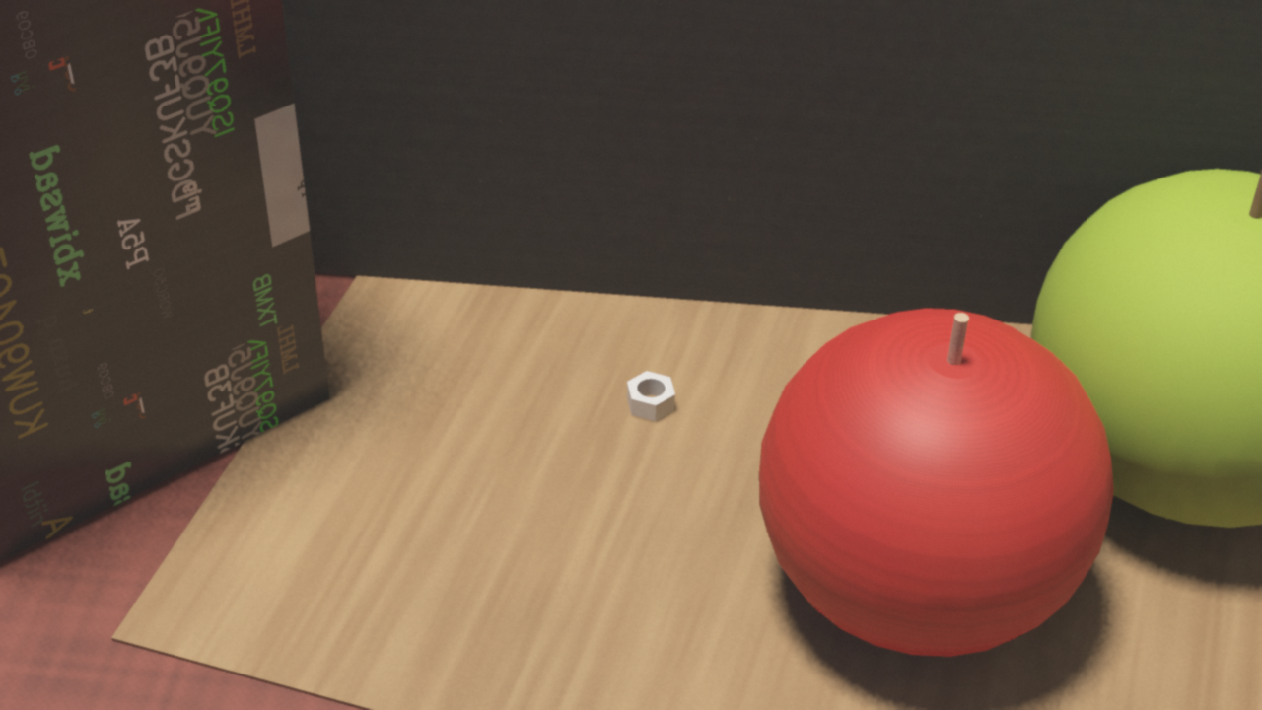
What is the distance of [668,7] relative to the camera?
390 mm

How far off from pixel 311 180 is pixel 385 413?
5.9 cm

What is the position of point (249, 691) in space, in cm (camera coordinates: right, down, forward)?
(-7.2, 6.4, 35.5)

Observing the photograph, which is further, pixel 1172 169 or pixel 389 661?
pixel 1172 169

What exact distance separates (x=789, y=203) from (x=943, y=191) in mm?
34

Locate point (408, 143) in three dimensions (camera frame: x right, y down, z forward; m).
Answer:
(-0.050, -0.047, 0.419)

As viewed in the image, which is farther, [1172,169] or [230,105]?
[1172,169]

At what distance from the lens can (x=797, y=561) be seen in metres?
0.343

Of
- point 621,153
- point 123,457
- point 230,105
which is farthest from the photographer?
point 621,153

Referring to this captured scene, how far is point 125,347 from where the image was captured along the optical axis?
0.367 m

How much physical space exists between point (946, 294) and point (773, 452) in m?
0.104

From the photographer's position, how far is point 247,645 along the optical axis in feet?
1.188

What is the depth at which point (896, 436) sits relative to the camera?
1.074 ft

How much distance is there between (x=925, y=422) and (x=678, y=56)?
0.111m

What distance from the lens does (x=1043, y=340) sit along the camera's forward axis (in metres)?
0.375

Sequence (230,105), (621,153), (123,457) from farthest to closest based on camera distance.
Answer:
(621,153)
(123,457)
(230,105)

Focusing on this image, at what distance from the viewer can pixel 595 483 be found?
1.300 feet

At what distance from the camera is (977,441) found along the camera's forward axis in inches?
12.81

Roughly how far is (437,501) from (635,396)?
1.96 inches

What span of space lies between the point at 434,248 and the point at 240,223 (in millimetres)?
76

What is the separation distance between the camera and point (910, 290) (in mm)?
434

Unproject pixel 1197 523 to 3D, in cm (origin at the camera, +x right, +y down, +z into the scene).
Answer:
(11.2, 3.3, 37.2)
